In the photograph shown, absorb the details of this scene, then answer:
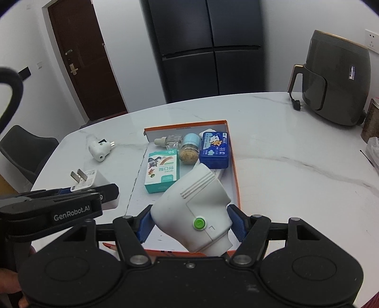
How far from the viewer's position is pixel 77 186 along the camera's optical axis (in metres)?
0.17

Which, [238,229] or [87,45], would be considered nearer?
[238,229]

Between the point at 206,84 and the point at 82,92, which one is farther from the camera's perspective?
the point at 82,92

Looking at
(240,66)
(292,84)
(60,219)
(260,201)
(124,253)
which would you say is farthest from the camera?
(240,66)

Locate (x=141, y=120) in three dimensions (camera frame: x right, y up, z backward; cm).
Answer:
(-18.6, 17.4, -63.1)

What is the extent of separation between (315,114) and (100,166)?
74.0cm

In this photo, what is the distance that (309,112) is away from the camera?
19.95 inches

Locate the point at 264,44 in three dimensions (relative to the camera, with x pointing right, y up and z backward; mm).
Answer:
(599, 997, -1104)

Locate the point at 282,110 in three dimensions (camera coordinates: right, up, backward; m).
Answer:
(0.318, 0.194, -0.536)

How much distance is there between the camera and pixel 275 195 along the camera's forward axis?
1.066 feet

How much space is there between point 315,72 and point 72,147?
930 millimetres

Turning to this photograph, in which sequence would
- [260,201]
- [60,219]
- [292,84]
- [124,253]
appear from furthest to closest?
[292,84], [260,201], [60,219], [124,253]

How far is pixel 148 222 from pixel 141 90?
143.1 cm

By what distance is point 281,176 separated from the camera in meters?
0.35

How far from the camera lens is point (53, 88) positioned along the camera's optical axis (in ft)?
5.33

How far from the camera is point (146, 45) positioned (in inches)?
41.91

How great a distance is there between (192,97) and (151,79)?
38.4cm

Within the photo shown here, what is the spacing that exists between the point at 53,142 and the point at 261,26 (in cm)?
199.7

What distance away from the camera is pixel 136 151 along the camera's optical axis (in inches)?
19.67

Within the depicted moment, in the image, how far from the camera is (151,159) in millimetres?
409

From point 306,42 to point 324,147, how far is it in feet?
2.41

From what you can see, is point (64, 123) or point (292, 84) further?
point (64, 123)

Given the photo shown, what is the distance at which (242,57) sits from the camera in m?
1.17
